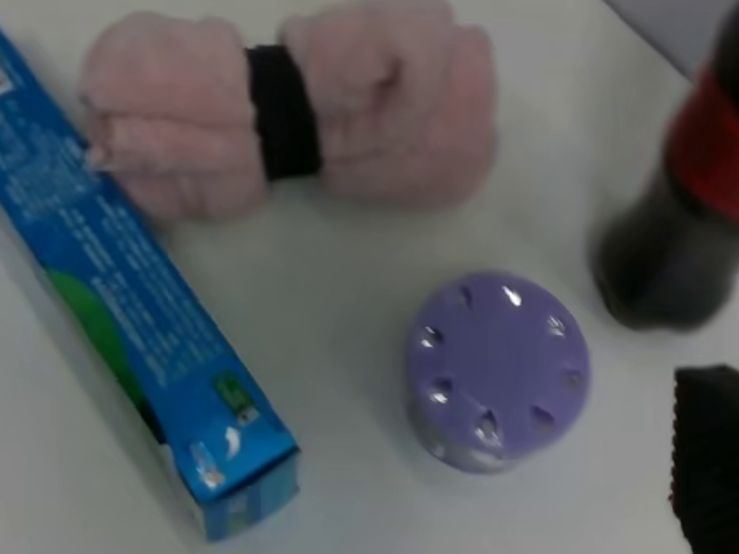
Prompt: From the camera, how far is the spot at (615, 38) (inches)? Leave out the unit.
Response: 21.7

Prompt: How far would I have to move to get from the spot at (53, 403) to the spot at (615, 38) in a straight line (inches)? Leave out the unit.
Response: 13.8

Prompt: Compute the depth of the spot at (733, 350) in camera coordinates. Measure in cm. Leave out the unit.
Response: 45.0

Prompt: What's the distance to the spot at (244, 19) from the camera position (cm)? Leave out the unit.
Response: 51.8

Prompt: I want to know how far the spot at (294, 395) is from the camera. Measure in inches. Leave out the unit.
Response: 16.7

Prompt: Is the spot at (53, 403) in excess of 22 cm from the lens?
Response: Yes.

